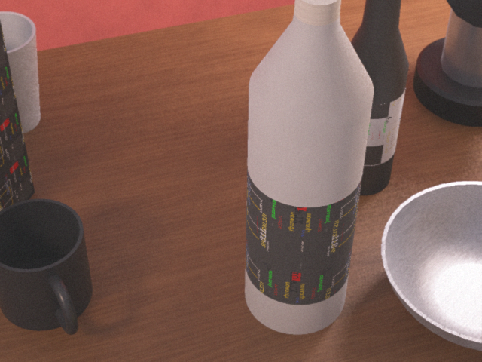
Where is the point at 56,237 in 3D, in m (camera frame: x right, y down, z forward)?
(-0.163, 0.050, 0.841)

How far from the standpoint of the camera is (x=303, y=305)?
780mm

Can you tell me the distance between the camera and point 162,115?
3.308ft

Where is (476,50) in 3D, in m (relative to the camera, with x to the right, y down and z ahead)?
(0.236, -0.131, 0.961)

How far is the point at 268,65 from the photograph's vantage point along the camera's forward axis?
0.656 meters

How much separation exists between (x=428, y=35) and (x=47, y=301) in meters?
0.568

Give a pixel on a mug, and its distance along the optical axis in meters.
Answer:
(41,246), 0.849 meters

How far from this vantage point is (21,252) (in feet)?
2.767

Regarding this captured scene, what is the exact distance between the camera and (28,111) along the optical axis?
96.9 centimetres

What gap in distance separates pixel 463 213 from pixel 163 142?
1.014 feet

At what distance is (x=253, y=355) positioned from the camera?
793 mm

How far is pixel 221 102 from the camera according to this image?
1024 mm

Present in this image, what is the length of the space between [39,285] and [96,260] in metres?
0.103

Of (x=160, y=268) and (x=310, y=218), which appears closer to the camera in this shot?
(x=310, y=218)

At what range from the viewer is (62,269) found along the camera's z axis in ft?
2.519

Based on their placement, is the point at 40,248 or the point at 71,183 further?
the point at 71,183

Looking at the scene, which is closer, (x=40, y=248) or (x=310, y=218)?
(x=310, y=218)

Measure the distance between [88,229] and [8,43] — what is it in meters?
0.220
